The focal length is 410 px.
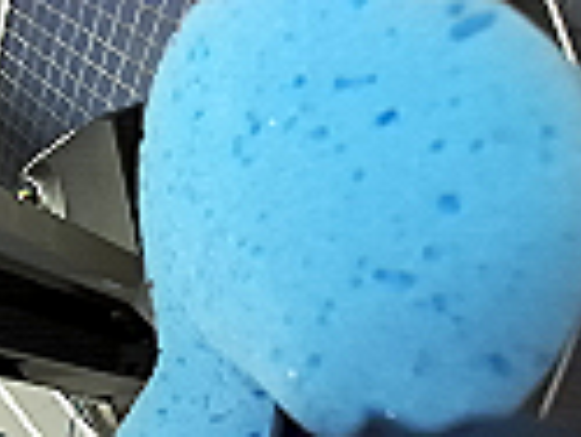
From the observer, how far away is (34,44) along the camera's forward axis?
35.04 inches

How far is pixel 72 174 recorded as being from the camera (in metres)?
0.503

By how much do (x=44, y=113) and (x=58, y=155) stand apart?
1.696 feet

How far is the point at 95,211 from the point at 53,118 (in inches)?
22.42

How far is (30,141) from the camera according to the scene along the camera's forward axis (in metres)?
0.952

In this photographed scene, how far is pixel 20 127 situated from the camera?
0.959 m

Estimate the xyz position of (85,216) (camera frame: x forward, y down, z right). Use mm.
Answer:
(494, -3, -261)

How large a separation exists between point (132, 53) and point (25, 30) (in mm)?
351

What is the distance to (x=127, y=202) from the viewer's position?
1.517 ft

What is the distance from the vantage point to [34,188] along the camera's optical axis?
51.9 centimetres

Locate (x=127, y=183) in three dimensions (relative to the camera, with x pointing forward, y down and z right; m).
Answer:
(0.468, -0.042, -0.194)

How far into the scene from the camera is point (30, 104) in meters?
0.929

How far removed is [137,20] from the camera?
0.762 meters

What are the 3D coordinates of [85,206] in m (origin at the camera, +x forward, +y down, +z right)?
(0.493, -0.015, -0.260)

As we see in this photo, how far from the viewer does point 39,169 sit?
0.524m
